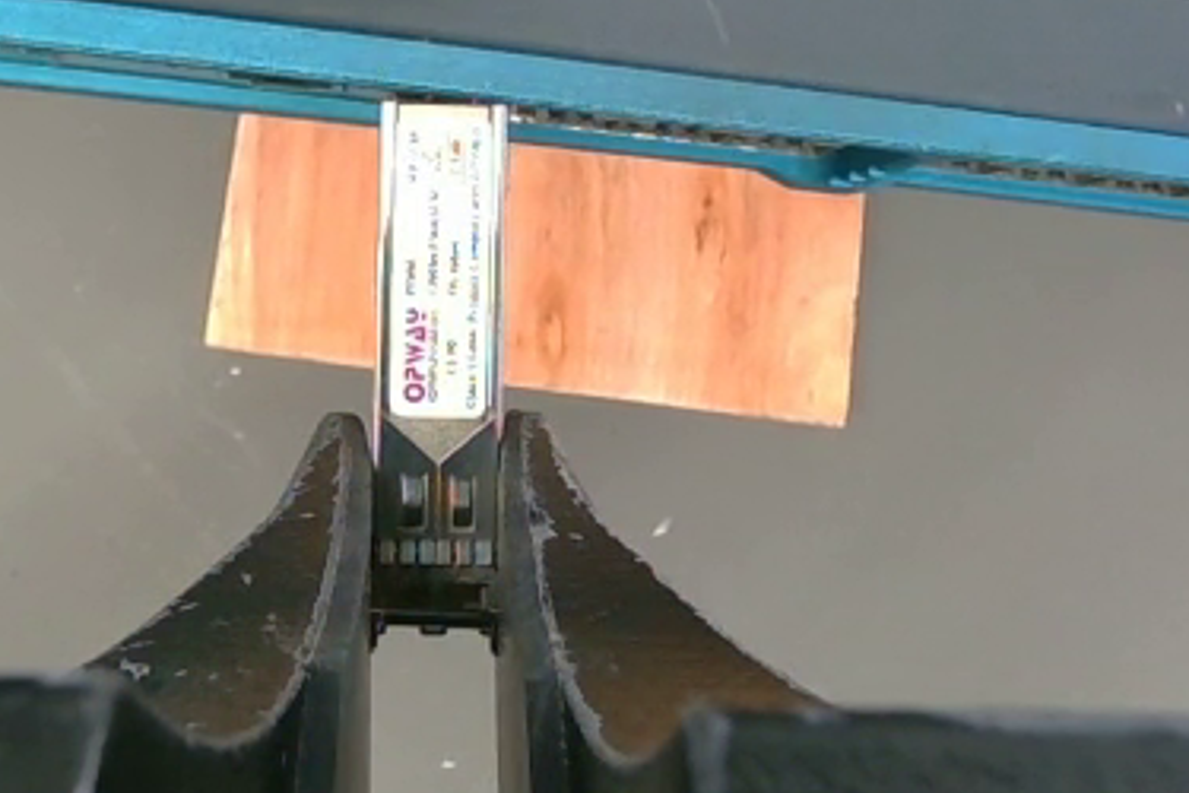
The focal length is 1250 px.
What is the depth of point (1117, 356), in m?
0.46
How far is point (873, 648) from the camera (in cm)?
43.6
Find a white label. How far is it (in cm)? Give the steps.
Location: (448, 160)
Opposite edges: (437, 415), (449, 105)
Span in pixels = √((449 - 437)² + (415 - 105)²) = 310 px
Real span ≈ 3.2 cm
Distance from the camera = focal length · real span / span in pixels = 1250 · 3.2 / 310 = 12.9 cm
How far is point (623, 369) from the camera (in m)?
0.43
